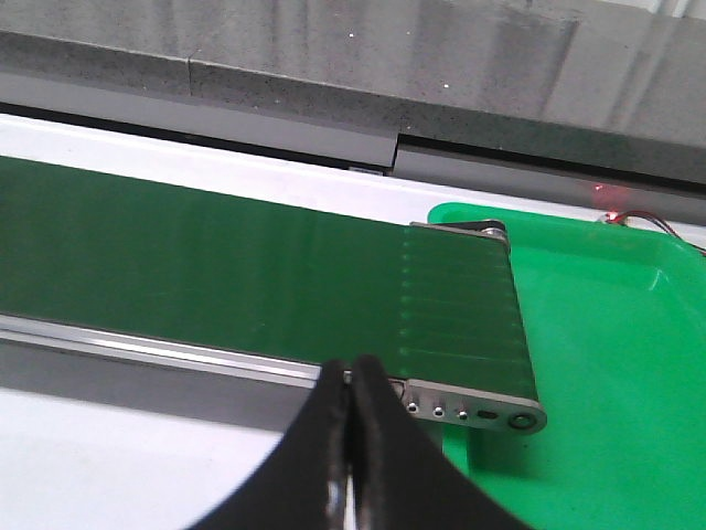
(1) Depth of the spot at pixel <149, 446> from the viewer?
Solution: 333 mm
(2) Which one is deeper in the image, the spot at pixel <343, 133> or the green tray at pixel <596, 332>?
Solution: the spot at pixel <343, 133>
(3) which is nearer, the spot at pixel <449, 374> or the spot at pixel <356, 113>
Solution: the spot at pixel <449, 374>
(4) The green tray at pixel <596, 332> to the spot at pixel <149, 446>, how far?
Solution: 355 mm
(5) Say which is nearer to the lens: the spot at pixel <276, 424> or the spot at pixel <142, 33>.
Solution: the spot at pixel <276, 424>
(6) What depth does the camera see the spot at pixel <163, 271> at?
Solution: 348 mm
